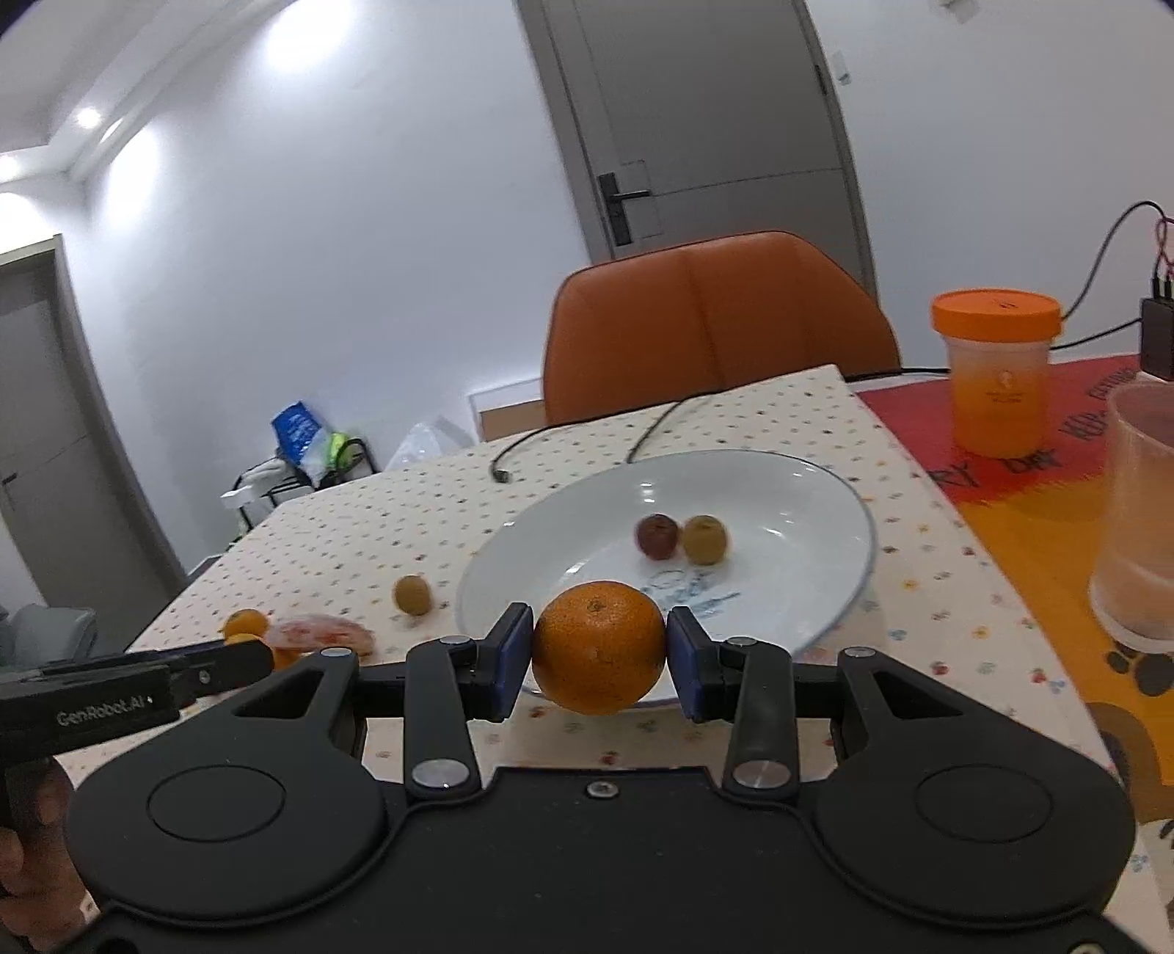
Would it be a mistake to say the big orange near column 601, row 634 is farther from the camera than the small fruit near column 703, row 538? yes
A card covers exactly one half of the image, right or left. Which half must it be if the part of the plate near column 797, row 564 is hidden? right
